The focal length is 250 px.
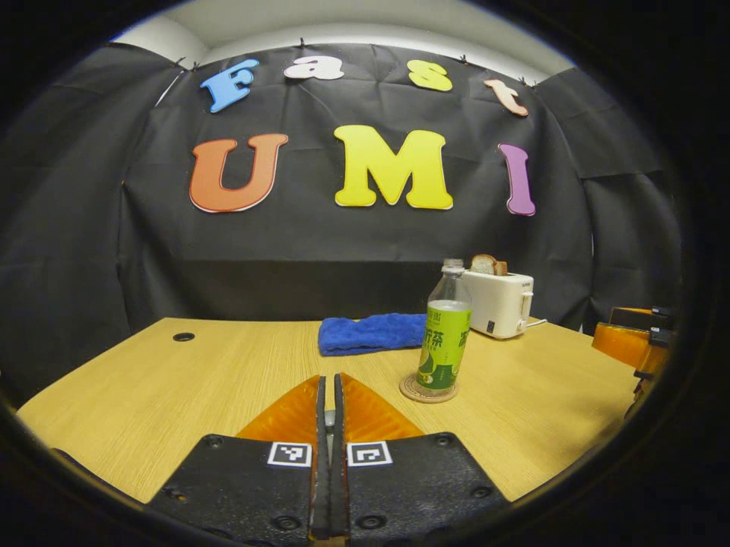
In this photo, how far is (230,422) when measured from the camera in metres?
0.194

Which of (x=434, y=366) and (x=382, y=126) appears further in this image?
(x=382, y=126)

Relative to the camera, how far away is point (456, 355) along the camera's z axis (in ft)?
0.895

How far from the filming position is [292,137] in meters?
0.613

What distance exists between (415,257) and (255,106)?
785 mm

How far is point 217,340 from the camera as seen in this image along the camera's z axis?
43.1 centimetres

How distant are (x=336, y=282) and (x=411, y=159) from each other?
0.468m

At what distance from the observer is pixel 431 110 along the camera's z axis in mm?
654

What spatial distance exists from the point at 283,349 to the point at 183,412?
25.6 centimetres

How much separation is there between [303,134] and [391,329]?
67.6cm

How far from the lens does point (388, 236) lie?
0.642 m

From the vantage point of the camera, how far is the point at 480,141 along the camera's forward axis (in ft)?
2.197

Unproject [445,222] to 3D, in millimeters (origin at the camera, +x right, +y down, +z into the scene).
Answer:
(237, -166, 661)

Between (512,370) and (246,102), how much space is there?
112.5 centimetres

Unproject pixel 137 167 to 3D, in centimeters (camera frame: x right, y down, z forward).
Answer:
(-72.2, -42.0, 45.3)

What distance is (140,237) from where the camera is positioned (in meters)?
0.499

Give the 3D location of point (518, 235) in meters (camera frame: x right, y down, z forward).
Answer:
(0.521, -0.146, 0.692)

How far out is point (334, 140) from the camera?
24.53 inches

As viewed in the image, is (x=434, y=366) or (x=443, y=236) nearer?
(x=434, y=366)

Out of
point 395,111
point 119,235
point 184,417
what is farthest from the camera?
point 395,111

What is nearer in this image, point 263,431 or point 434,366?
point 263,431

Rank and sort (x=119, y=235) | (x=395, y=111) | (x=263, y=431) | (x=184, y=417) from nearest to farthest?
(x=263, y=431), (x=184, y=417), (x=119, y=235), (x=395, y=111)
